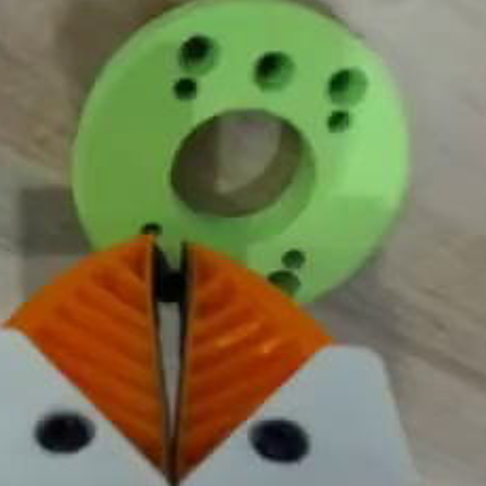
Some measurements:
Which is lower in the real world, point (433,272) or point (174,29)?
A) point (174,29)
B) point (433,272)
B
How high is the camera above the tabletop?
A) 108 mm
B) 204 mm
B
